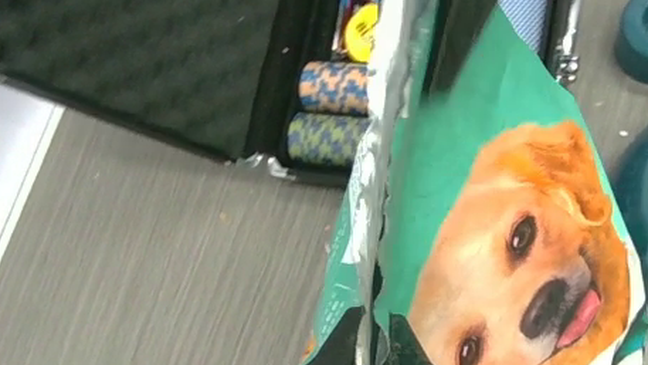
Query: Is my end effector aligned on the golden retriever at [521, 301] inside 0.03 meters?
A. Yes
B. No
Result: B.
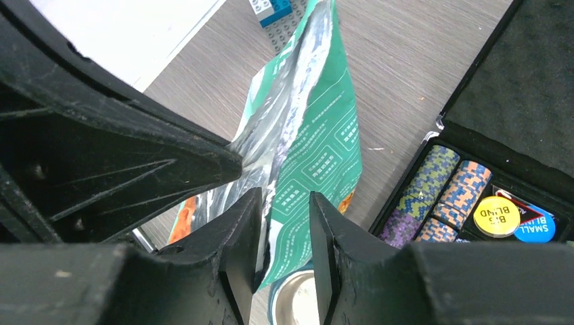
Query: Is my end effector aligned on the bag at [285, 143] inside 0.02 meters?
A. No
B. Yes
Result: A.
